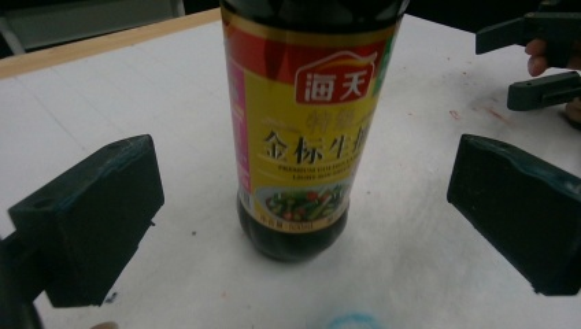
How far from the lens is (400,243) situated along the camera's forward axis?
9.62 inches

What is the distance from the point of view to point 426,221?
260mm

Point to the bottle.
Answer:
(302, 137)

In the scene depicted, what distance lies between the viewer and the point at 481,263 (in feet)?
0.766

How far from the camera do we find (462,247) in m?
0.243

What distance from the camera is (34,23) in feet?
4.090
